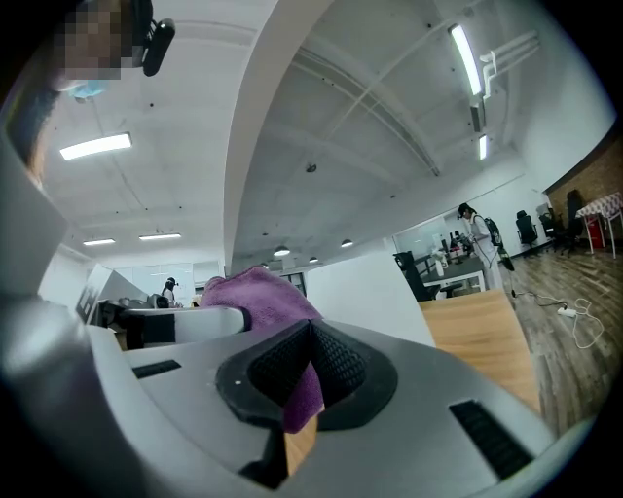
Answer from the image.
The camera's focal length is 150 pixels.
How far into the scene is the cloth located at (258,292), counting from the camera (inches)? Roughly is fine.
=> Roughly 5 in
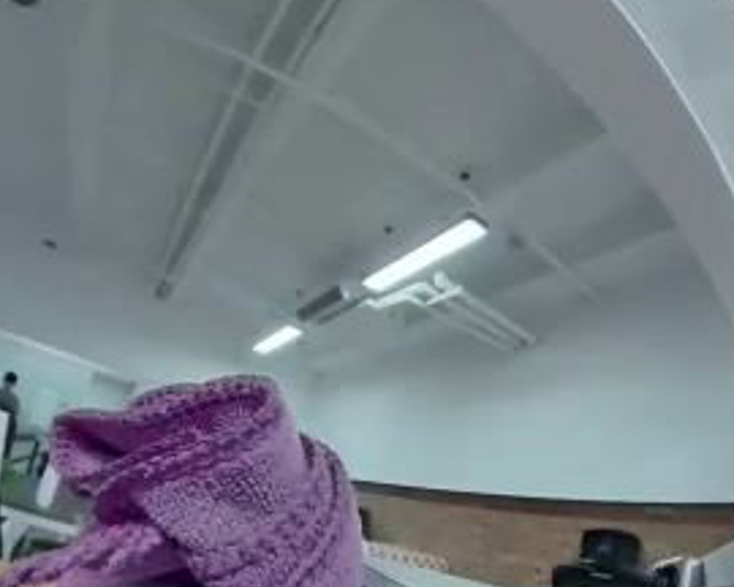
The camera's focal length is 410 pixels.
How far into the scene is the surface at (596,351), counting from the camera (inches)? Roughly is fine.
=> Roughly 130 in
